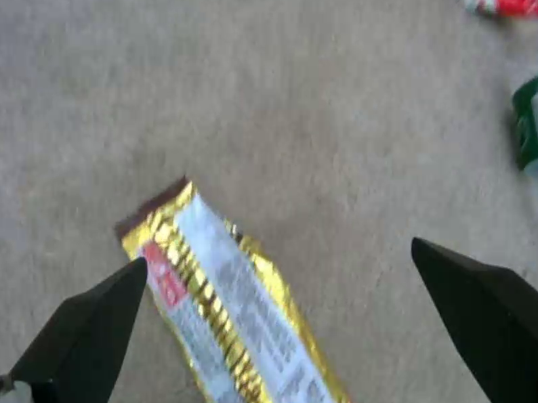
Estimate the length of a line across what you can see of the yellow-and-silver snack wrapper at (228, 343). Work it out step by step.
Physical size ≈ 7.5 cm
Opposite edges: (189, 365), (296, 306)
Apparent size = √((296 − 189)² + (365 − 306)²) = 122 px
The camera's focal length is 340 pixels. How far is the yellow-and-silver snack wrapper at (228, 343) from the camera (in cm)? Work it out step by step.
Distance from the camera = focal length × physical size / apparent size = 340 × 7.5 / 122 = 20.9 cm
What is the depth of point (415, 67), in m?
0.315
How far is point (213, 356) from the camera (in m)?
0.200
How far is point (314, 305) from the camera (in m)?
0.229
